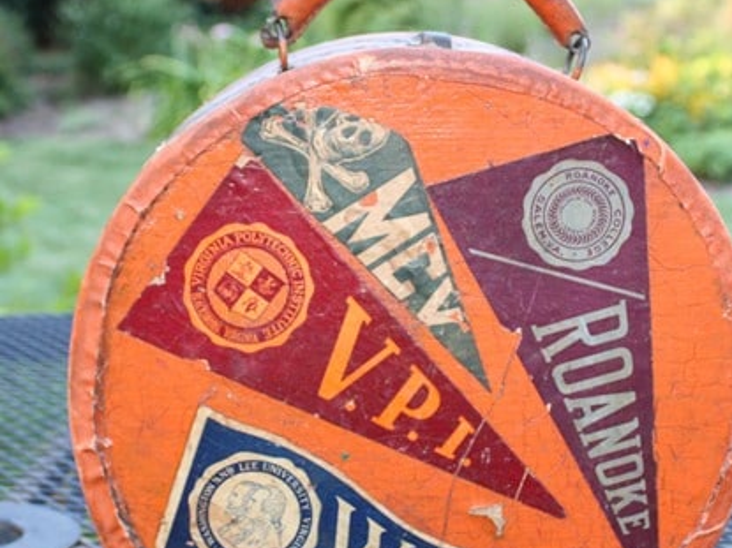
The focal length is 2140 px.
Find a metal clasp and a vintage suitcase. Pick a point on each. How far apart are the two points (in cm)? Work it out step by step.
Metal clasp: pixel (277, 37), depth ≈ 98.4 cm
Vintage suitcase: pixel (410, 346), depth ≈ 95.9 cm
Gap in the image plane ≈ 15.4 cm
Depth gap = 98.4 - 95.9 = 2.5 cm
Distance = √(gap in the image plane² + depth gap²) = √(15.4² + 2.5²) = 15.6 cm
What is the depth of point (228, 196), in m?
0.942
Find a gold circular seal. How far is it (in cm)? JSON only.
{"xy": [247, 288], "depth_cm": 94.5}
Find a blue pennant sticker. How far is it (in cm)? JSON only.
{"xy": [320, 540], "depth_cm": 97.3}
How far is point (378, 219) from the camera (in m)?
0.951
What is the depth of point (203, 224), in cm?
94.3
